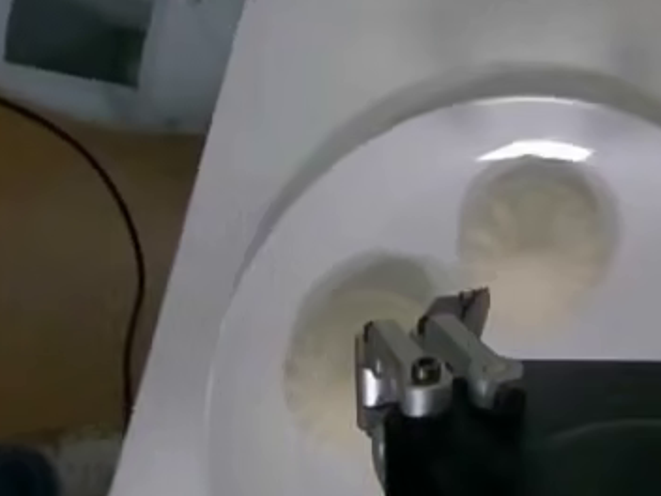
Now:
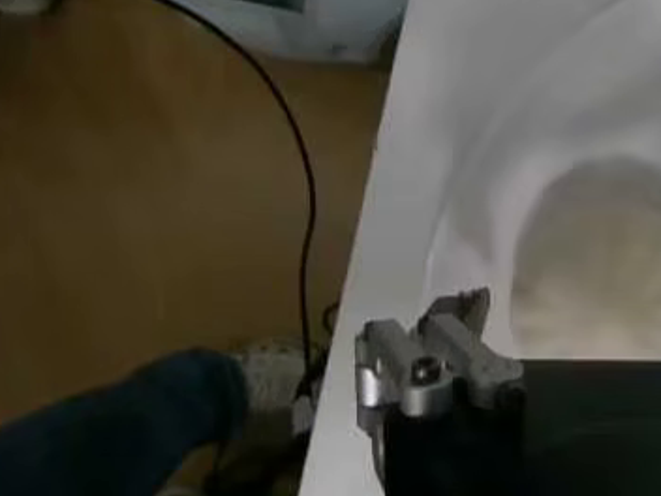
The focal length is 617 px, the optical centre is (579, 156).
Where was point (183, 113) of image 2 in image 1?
out of view
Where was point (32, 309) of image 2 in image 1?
out of view
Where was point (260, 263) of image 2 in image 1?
[80, 343]
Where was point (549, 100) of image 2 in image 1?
[320, 212]
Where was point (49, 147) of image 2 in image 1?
out of view
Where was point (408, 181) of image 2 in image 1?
[206, 276]
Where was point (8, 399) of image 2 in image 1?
out of view
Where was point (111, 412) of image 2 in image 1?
out of view
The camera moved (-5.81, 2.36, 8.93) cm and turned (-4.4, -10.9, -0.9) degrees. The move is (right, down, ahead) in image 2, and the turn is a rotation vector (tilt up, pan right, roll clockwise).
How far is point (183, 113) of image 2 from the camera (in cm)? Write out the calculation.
Same point in image 1: out of view, so can't triangulate
Depth by eye ≈ 103.1 cm
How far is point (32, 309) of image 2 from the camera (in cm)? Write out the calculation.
Same point in image 1: out of view, so can't triangulate
Depth by eye ≈ 104.1 cm
